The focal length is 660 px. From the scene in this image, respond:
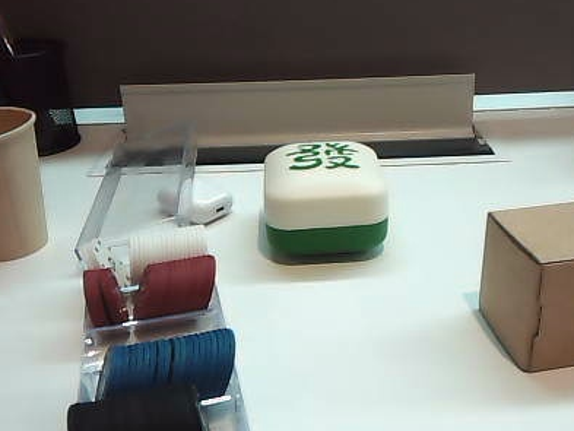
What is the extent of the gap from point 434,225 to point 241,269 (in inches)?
6.08

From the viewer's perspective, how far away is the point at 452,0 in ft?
2.256

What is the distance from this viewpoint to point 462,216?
0.516 meters

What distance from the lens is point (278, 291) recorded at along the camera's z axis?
1.422ft

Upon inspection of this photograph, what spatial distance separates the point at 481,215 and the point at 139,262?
0.267 m

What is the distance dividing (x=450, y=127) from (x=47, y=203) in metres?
0.406

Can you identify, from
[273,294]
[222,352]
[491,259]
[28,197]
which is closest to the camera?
[222,352]

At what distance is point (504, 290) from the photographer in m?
0.358

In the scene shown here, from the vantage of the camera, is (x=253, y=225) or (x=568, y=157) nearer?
(x=253, y=225)

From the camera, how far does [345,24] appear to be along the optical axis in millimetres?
701

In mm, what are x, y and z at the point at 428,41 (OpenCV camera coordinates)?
(151, -184, 707)

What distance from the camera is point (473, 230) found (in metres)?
0.494

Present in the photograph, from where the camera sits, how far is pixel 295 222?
446 mm

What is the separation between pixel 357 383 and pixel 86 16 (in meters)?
0.520

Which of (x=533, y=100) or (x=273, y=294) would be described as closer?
(x=273, y=294)

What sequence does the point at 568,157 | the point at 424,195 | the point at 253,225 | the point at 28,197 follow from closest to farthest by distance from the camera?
the point at 28,197 → the point at 253,225 → the point at 424,195 → the point at 568,157

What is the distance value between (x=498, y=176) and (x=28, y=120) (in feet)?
1.261

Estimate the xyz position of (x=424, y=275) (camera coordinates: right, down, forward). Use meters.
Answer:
(0.093, 0.040, 0.441)

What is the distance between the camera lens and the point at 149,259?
0.412 meters

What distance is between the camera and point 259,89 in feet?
2.288

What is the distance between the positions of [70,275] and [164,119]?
28.3 cm

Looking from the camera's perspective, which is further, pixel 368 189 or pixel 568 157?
pixel 568 157

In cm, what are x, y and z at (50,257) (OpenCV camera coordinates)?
(-17.2, 3.1, 49.5)
